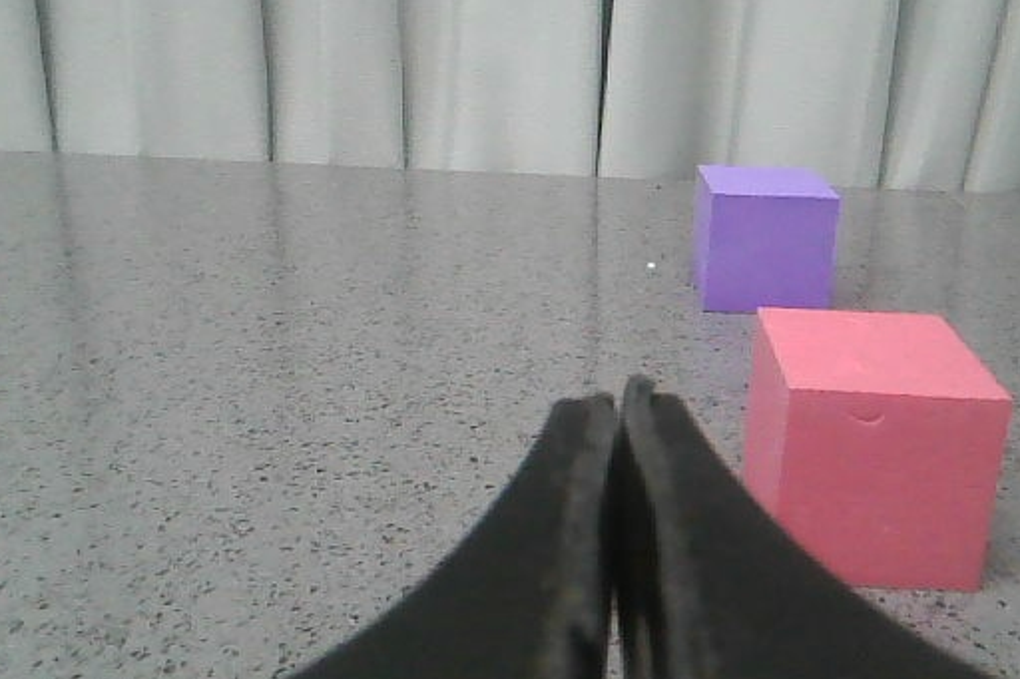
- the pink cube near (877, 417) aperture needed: 77 mm
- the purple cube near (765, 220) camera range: 460 mm
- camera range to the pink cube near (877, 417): 260 mm
